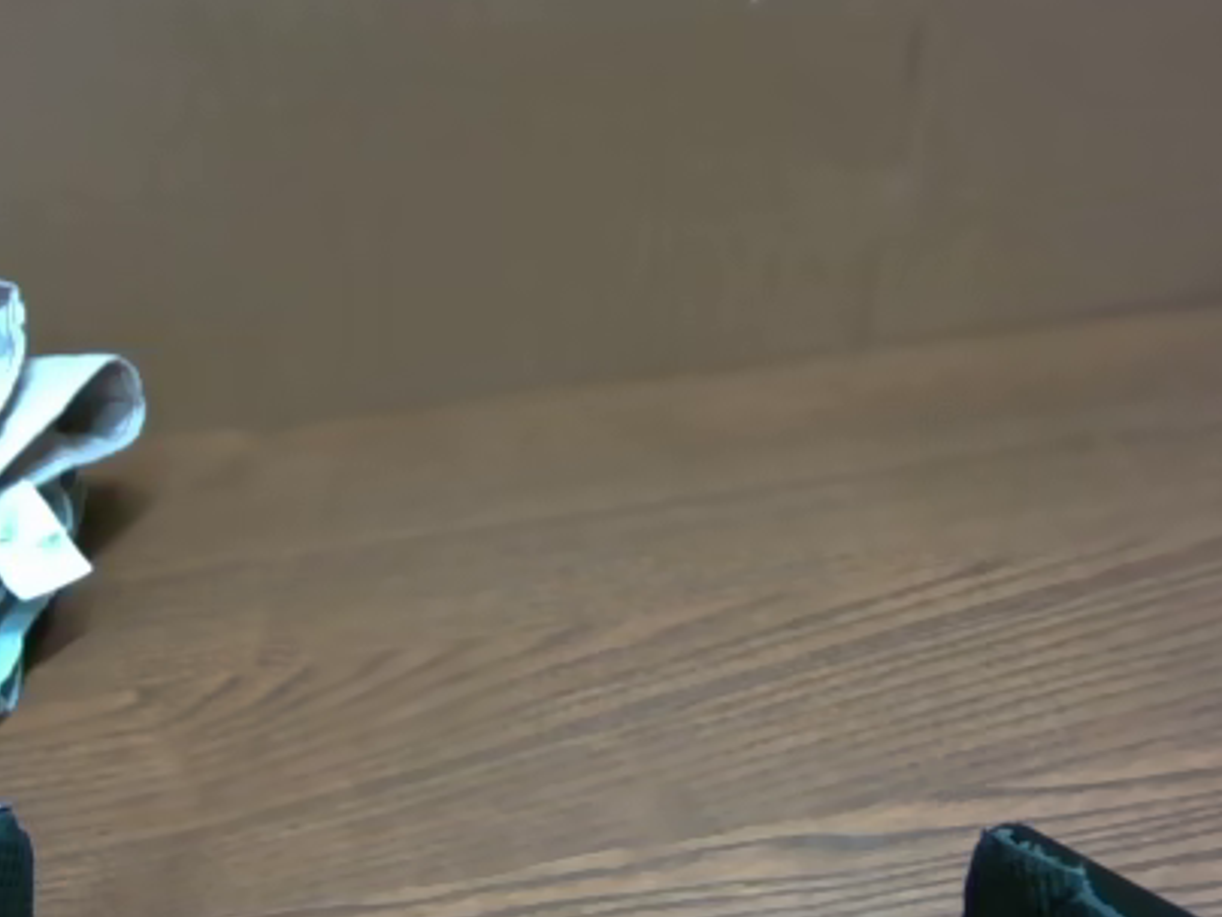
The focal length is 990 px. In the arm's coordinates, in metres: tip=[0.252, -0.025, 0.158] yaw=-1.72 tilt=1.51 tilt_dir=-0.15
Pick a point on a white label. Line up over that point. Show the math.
White label: at (22, 537)
Going straight down, the gripper lands: below the picture
Gap right in the picture ≈ -0.204 m
Gap up in the picture ≈ 0.281 m
Picture right, in the arm's axes = (cos(yaw), sin(yaw)) = (cos(-1.72), sin(-1.72)) = (-0.149, -0.989)
Picture up, in the arm's axes = (-sin(yaw), cos(yaw)) = (0.989, -0.149)
Move = gap right × picture right + gap up × picture up = -0.204 × (-0.149, -0.989) + 0.281 × (0.989, -0.149) = (0.308, 0.160) m
Target = tip + move = (0.252, -0.025) + (0.308, 0.160) = (0.560, 0.135) m
Length of the move = √(0.308² + 0.160²) = 0.347 m
Lined up already (within 0.02 m)? 0.347 ≥ 0.02, so no
